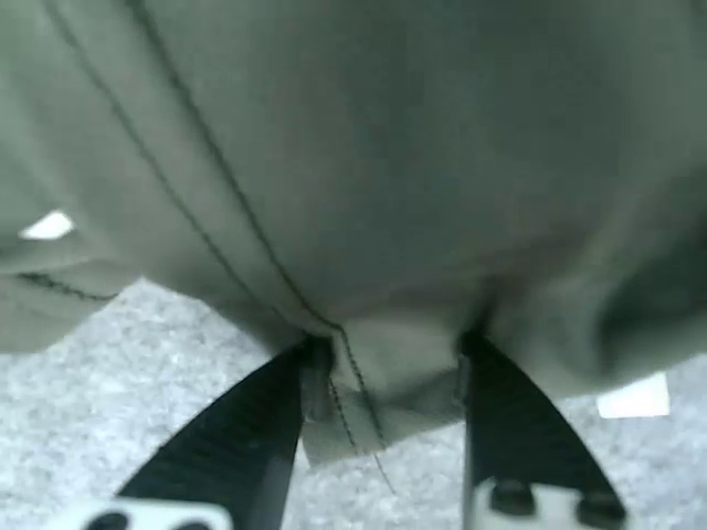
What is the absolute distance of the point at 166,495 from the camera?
3.15 inches

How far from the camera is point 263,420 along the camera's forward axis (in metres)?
0.098

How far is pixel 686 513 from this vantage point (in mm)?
165

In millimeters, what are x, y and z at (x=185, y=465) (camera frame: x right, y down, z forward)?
(-29, 34, 86)

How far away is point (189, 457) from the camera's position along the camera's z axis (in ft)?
0.288

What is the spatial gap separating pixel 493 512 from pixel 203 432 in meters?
0.053

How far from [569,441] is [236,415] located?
62mm

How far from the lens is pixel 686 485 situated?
0.158 m

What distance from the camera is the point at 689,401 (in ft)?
0.460

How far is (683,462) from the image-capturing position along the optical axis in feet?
0.501

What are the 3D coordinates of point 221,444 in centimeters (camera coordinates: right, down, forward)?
(-2.4, 3.2, 9.1)

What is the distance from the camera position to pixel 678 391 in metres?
0.138

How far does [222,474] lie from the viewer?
85mm

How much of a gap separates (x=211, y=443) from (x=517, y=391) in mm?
60

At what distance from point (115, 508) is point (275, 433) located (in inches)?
1.18

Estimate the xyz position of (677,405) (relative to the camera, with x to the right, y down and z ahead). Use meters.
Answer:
(0.092, 0.039, 0.140)
